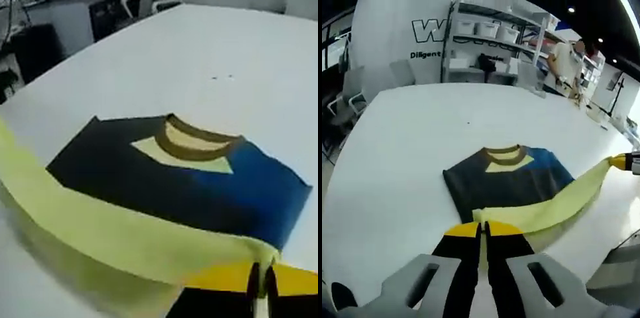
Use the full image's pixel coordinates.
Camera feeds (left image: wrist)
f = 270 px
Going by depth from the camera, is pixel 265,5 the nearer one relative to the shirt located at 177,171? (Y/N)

N

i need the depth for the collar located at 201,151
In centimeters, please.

approx. 36.8 cm

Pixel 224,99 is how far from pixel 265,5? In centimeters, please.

approx. 167.6 cm

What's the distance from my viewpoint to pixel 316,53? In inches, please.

approx. 22.2 in

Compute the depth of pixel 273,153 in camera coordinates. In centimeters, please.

approx. 34.6 cm

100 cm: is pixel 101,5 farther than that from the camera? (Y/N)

Y

